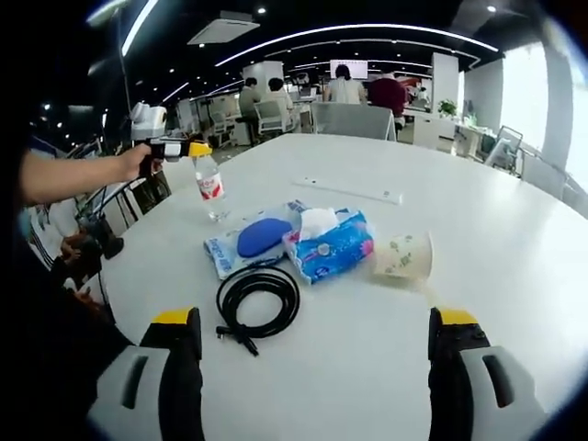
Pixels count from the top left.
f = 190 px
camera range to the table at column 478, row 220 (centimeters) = 35.3
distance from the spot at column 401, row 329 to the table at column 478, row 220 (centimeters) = 36.3
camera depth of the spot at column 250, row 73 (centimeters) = 408.2
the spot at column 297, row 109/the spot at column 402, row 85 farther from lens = spot at column 297, row 109
